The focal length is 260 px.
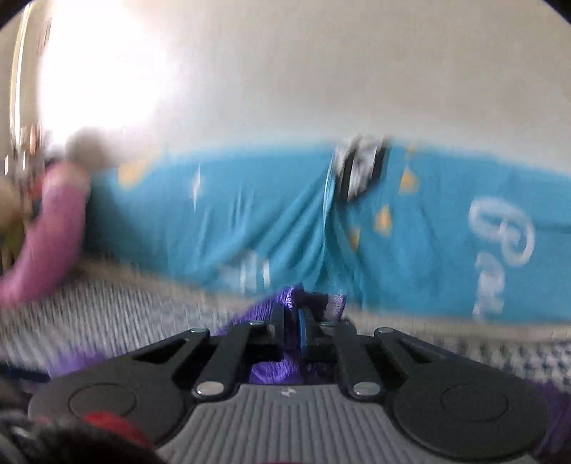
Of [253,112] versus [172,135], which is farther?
[172,135]

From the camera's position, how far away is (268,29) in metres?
0.290

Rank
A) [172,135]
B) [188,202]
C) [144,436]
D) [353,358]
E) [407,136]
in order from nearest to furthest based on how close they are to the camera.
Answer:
[144,436] → [353,358] → [407,136] → [188,202] → [172,135]

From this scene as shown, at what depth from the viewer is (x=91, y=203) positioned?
43.5cm

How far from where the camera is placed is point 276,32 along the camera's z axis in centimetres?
28.9

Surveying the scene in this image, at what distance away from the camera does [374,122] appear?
0.988 ft

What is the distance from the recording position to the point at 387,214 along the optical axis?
244mm

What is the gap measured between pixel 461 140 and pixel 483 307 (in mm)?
203

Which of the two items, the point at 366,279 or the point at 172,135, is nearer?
the point at 366,279

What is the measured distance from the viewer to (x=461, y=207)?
0.215 metres

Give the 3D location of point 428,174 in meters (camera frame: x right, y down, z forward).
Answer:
(0.138, -0.071, 0.228)

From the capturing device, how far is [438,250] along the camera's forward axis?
0.745 ft

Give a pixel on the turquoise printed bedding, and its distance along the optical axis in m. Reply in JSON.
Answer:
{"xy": [250, 214], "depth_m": 0.299}

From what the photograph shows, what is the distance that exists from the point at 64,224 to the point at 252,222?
343 mm

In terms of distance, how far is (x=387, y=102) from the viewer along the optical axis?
0.284 m

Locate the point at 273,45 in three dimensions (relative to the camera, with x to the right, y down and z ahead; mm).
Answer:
(-20, -286, 300)

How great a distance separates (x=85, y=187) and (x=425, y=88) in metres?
0.601

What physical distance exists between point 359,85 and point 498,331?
1.077 ft
